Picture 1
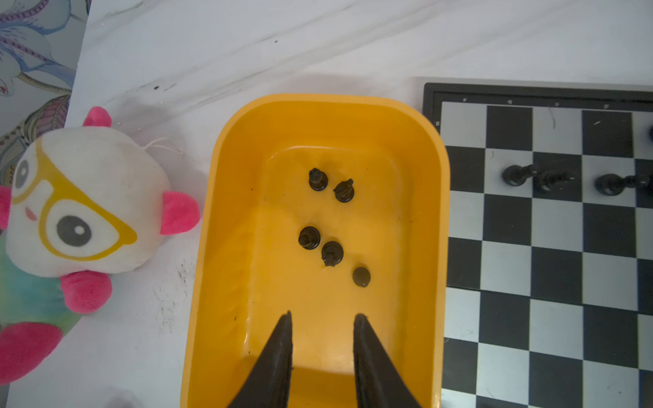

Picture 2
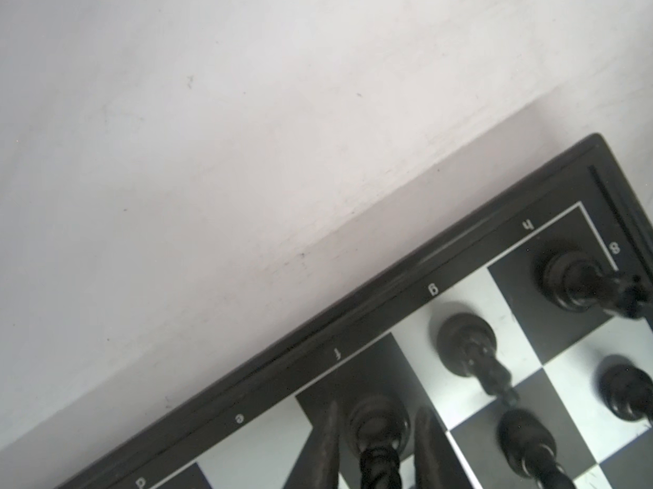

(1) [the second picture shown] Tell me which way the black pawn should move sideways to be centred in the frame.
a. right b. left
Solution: b.
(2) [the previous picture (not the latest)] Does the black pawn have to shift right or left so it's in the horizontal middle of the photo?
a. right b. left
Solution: b.
